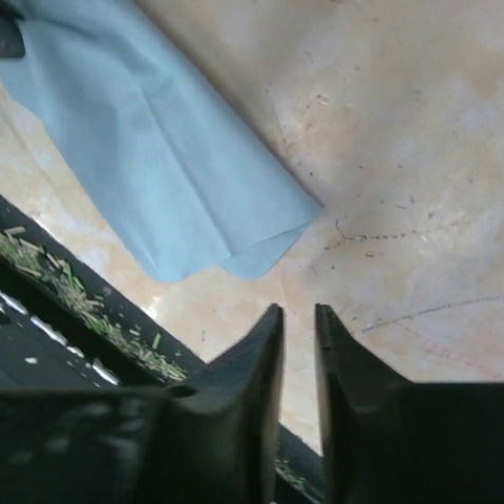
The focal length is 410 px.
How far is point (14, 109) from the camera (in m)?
0.166
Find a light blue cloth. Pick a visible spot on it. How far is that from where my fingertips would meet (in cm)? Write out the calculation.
Where the fingertips would meet: at (301, 311), depth ≈ 14.9 cm
Light blue cloth: at (187, 186), depth ≈ 16.7 cm
Forward = object depth - fingertip depth = 16.7 - 14.9 = 1.8 cm
Right of the fingertips ≈ -4.7 cm
Down from the fingertips ≈ -4.8 cm
Distance = √(forward² + right² + down²) = √(1.8² + (-4.7)² + (-4.8)²) = 7.0 cm
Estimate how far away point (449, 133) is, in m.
0.147
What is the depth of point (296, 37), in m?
0.144
